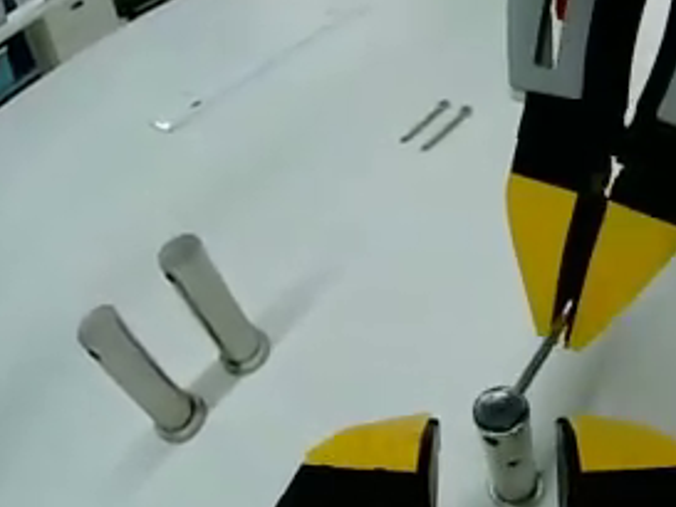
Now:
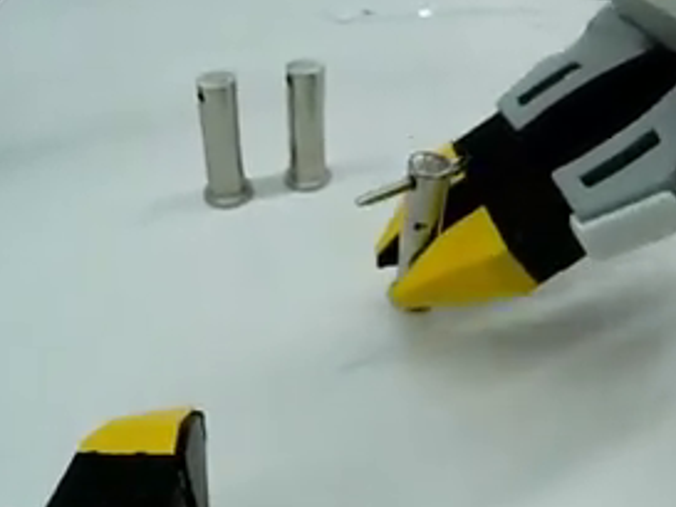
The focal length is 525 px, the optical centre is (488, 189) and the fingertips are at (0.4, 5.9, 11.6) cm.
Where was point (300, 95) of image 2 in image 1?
[188, 280]
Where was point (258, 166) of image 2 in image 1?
[189, 370]
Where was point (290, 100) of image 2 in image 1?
[181, 292]
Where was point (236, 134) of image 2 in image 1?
[147, 359]
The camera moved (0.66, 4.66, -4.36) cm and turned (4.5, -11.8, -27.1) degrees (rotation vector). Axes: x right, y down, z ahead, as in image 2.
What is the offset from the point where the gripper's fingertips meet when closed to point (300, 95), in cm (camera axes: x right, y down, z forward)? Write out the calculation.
Match in image 1: (188, 280)
Lens distortion: noticeable, but triangulation still works here
Corrected for the turn = (188, 280) rotated by (-4.5, 11.8, 27.1) degrees = (297, 200)
Parallax in y = 200 - 95 = 105 px
Pixels from centre = 200 - 189 = 11 px
Depth = (focal length * move down - pixels from centre * move ahead) / parallax = (525 * 4.66 - 11 * (-4.36)) / 105 = (2446.5 - (-47.96)) / 105 = 2494.46 / 105 = 23.8 cm
Right of the camera ≈ -9.0 cm
Down from the camera ≈ -4.5 cm
From the fingertips = (right, down, depth) - fingertips = (-9.0, -4.5, 23.8) - (0.4, 5.9, 11.6) = (-9.4, -10.4, 12.2) cm
Between the fingers? no
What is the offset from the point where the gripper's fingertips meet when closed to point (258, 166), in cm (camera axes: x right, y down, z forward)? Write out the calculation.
Match in image 1: (189, 370)
Lens distortion: noticeable, but triangulation still works here
Corrected for the turn = (189, 370) rotated by (-4.5, 11.8, 27.1) degrees = (259, 274)
Parallax in y = 274 - 166 = 108 px
Pixels from centre = 274 - 189 = 85 px
Depth = (focal length * move down - pixels from centre * move ahead) / parallax = (525 * 4.66 - 85 * (-4.36)) / 108 = (2446.5 - (-370.6)) / 108 = 2817.1 / 108 = 26.1 cm
Right of the camera ≈ -12.3 cm
Down from the camera ≈ -1.2 cm
From the fingertips = (right, down, depth) - fingertips = (-12.3, -1.2, 26.1) - (0.4, 5.9, 11.6) = (-12.7, -7.1, 14.5) cm
Between the fingers? no
